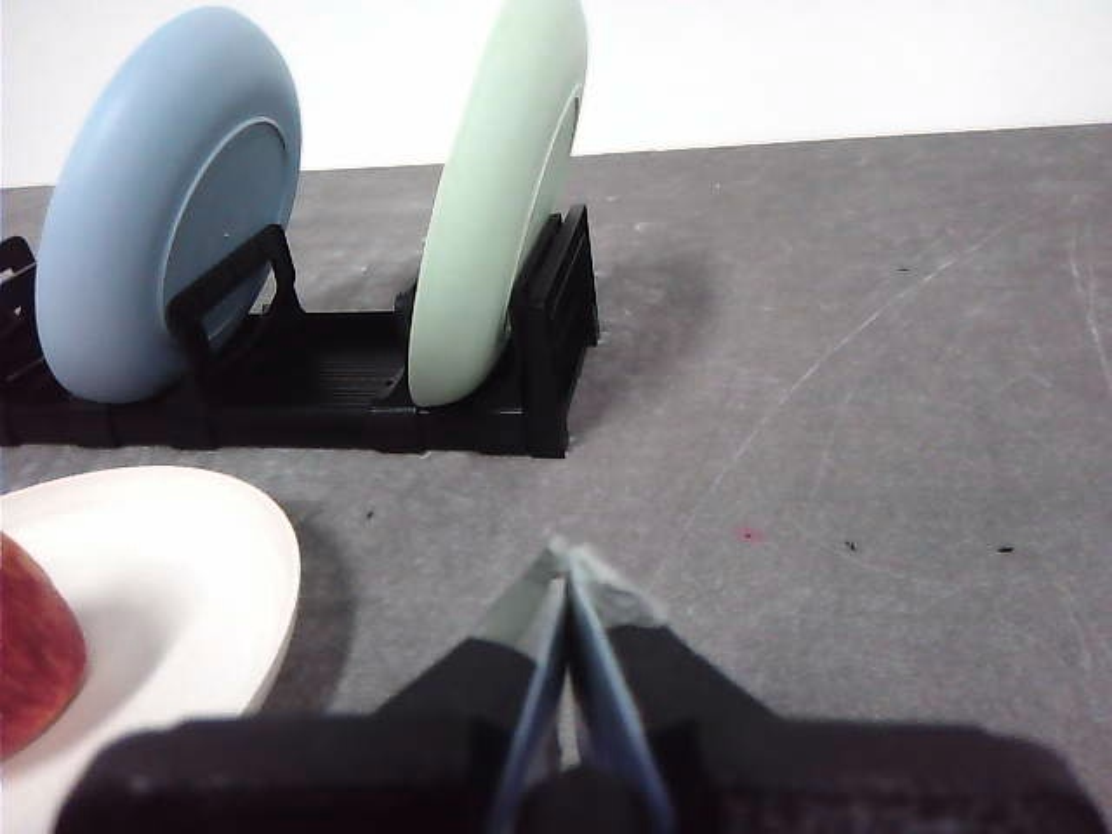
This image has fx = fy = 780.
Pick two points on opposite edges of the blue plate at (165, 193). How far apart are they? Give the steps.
Real span ≈ 17.9 cm
Edge pixels: (50, 369), (273, 43)
Span in the image = √((273 − 50)² + (369 − 43)²) = 395 px
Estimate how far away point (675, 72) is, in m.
0.70
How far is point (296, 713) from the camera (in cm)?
25.9
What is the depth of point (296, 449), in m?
0.39
